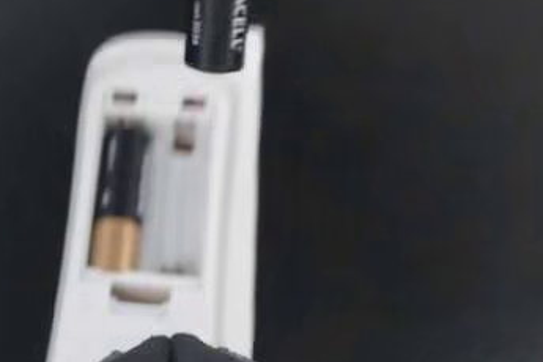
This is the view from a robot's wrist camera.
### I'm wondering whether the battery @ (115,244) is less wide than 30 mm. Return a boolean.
true

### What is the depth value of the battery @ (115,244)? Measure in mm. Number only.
280

